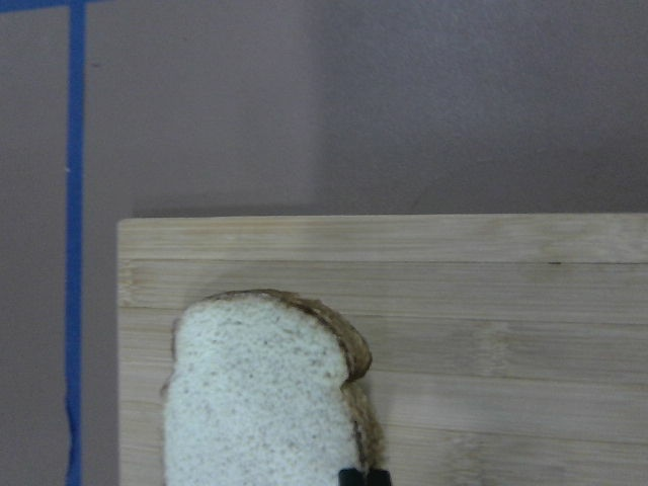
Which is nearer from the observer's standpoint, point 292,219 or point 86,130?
point 292,219

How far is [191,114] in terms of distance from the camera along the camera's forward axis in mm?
236

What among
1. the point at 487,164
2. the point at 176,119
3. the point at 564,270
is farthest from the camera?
the point at 176,119

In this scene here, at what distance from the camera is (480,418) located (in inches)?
7.48

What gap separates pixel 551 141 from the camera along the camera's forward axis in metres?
0.20

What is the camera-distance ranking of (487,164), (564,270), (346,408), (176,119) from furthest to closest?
(176,119) → (487,164) → (564,270) → (346,408)

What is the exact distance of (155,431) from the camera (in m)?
0.22

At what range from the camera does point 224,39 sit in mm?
232

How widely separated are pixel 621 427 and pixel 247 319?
15.0 centimetres

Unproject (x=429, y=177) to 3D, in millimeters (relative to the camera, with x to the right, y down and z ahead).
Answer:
(47, -29, 212)

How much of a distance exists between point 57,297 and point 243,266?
0.387 ft

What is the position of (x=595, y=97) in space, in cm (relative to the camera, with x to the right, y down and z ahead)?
(11.4, -6.1, 19.7)

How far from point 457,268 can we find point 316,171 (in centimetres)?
8.0

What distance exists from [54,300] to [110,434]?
7.9cm

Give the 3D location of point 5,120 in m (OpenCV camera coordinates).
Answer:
(-0.179, -0.067, 0.261)

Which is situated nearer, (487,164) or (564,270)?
(564,270)

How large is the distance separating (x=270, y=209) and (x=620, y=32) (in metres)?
0.17

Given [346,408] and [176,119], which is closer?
[346,408]

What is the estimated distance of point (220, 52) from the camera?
0.764 ft

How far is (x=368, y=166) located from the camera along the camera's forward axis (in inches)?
8.57

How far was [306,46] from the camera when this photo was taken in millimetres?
224

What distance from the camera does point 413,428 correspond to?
19.5 cm

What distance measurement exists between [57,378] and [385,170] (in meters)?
0.21
